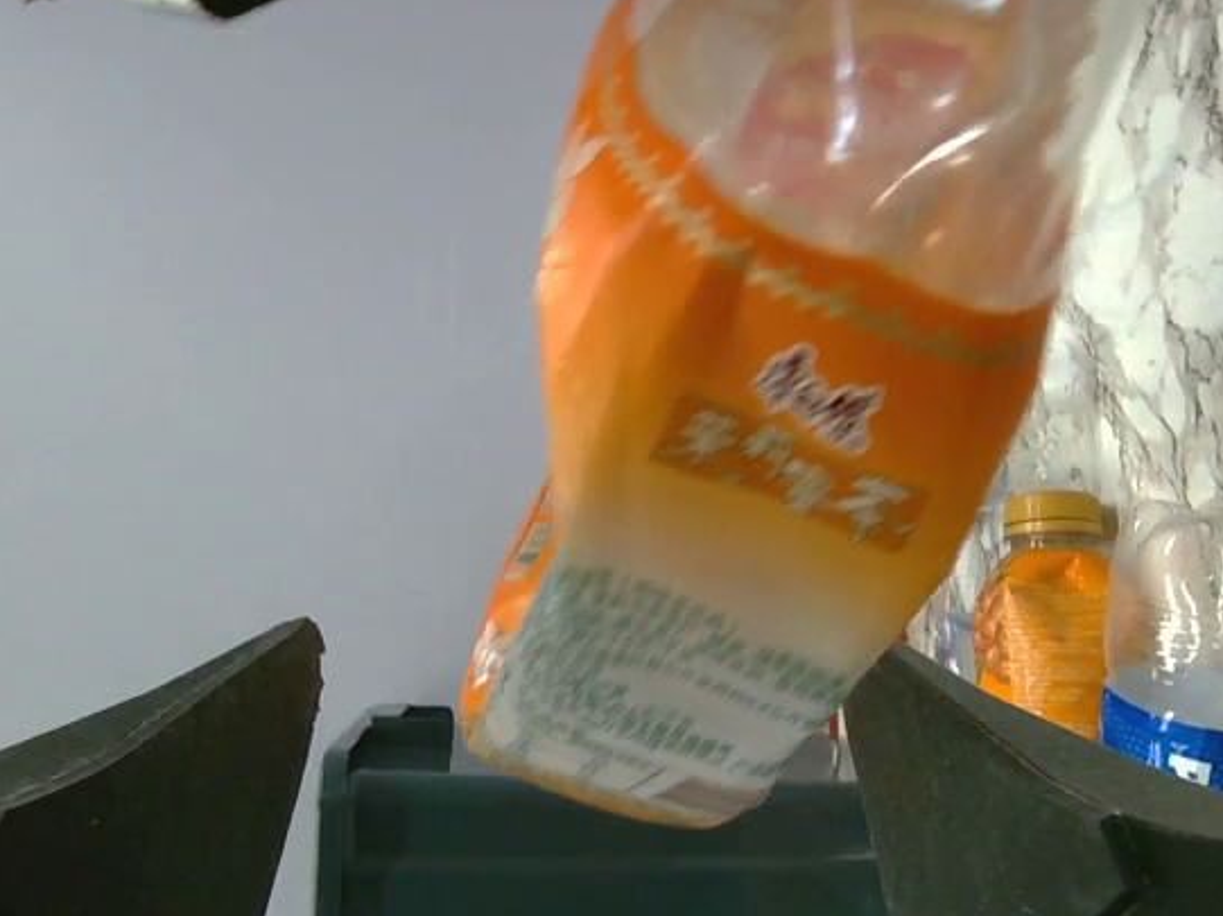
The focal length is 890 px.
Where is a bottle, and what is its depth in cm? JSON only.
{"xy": [817, 195], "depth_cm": 7.2}
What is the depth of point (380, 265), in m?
0.683
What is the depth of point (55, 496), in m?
0.622
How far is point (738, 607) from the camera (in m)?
0.090
